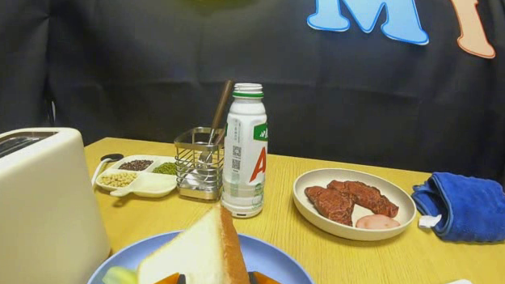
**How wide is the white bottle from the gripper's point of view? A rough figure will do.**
0.06 meters

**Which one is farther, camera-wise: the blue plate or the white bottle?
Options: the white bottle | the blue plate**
the white bottle

